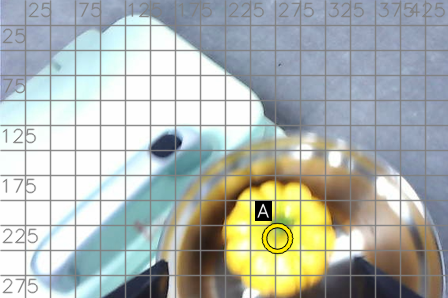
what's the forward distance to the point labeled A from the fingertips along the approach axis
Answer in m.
0.100 m
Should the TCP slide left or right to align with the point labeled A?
right
